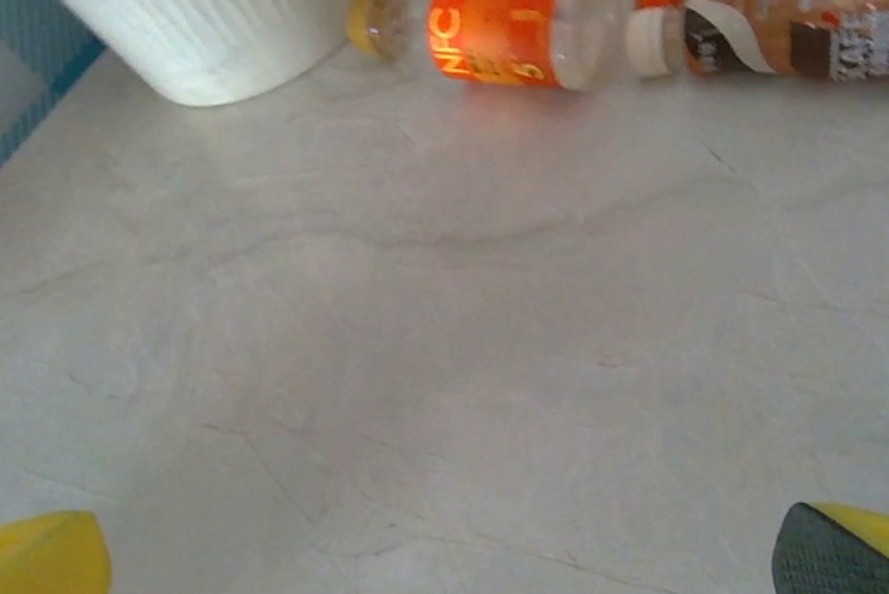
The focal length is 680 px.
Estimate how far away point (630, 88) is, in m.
0.351
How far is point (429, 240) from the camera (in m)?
0.346
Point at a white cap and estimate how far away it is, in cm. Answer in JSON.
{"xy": [654, 26], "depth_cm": 32.5}
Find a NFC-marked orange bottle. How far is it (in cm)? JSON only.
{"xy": [539, 26], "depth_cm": 31.8}
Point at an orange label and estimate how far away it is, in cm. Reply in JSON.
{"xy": [490, 18], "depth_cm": 33.4}
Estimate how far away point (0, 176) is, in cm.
53.3
